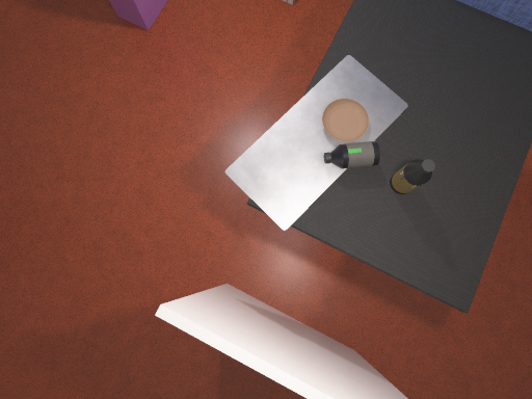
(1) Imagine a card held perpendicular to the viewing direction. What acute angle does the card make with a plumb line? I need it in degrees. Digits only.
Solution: 78
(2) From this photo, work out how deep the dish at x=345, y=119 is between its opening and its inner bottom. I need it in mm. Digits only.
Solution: 18
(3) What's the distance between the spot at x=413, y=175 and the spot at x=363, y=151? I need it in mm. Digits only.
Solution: 141
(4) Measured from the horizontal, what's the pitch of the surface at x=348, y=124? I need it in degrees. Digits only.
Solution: 0
